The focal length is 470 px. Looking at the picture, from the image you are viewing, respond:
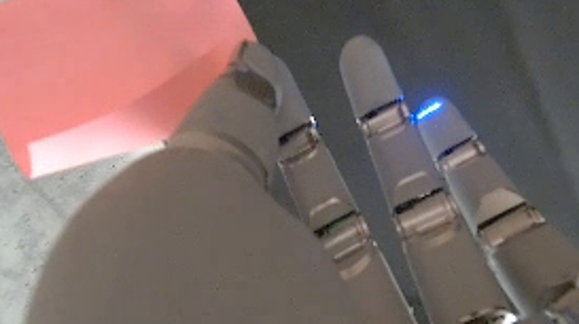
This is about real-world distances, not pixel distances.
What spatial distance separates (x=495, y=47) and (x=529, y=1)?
53mm

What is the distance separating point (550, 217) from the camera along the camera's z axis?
2.019 feet

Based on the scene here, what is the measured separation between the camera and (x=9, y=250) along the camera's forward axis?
0.71 m

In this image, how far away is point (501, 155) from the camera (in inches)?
23.18

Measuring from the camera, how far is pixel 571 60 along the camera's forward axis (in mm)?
483

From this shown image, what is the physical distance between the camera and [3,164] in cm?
72.4

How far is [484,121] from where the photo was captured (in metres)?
0.57

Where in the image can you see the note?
(102,54)

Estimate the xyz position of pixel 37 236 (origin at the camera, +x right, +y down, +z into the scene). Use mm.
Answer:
(-397, 111, 739)

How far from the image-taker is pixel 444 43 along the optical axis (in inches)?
20.87

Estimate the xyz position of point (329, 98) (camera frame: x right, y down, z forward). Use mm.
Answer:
(55, -74, 650)

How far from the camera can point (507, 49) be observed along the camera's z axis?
50.4 cm
